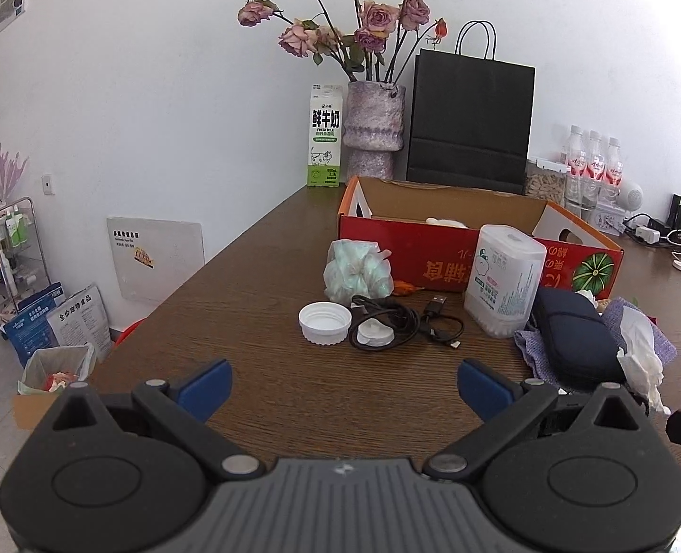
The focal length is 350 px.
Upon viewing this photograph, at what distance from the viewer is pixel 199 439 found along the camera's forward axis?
0.220 feet

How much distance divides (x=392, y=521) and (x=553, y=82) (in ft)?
3.096

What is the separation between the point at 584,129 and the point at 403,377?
82.8cm

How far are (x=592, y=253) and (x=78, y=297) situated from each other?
1544 millimetres

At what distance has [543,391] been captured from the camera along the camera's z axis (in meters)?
0.086

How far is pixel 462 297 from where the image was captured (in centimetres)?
34.8

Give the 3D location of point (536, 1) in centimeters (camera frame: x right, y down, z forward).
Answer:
(47.7, -67.2, 56.8)

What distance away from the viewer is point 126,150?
0.942 metres

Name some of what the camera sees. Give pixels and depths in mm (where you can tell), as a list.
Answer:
- white lid [325, 323]: 277 mm
- coiled black cable [386, 329]
- milk carton [326, 149]: 752 mm
- bin [54, 376]: 763 mm
- navy case [576, 336]: 233 mm
- black paper bag [472, 120]: 656 mm

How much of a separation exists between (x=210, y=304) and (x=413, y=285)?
20.0cm

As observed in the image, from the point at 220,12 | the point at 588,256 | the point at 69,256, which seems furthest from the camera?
the point at 69,256

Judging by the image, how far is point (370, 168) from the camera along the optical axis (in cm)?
74.2

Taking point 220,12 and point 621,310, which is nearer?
point 621,310

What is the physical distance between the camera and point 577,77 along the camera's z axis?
0.630 metres

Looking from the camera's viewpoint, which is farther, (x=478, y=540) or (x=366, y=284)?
(x=366, y=284)

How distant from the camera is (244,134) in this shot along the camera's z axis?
0.867m

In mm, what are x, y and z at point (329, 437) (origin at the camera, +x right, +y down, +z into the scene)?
(-7, 95, 194)

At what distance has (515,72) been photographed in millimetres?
584
